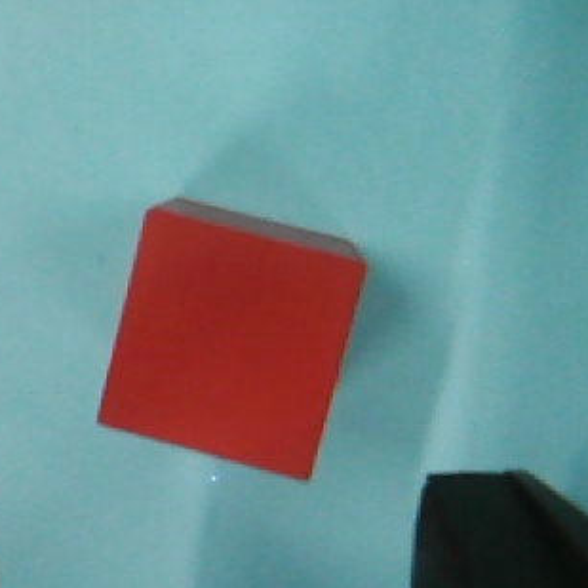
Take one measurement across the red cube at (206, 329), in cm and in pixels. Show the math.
True size ≈ 3.4 cm
Edge pixels: (123, 307), (339, 364)
Size in pixels = √((339 - 123)² + (364 - 307)²) = 223 px
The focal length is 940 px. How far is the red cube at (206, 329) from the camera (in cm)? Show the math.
Depth = focal length × true size / size in pixels = 940 × 3.4 / 223 = 14.3 cm
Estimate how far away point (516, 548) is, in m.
0.096
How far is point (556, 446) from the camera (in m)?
0.188
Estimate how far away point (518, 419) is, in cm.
18.9
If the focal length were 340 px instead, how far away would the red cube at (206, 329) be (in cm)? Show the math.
Depth = focal length × true size / size in pixels = 340 × 3.4 / 223 = 5.2 cm
